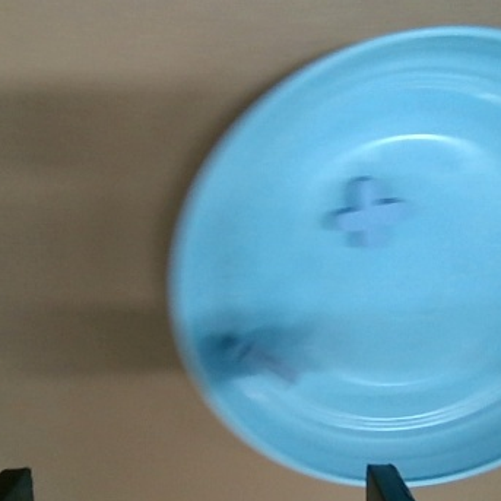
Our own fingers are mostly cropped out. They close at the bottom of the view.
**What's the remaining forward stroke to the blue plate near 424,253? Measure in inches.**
3.3 in

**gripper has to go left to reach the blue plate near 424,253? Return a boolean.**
false

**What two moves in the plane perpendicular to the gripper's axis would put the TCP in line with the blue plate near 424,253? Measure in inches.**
right by 3.6 in and up by 2.3 in

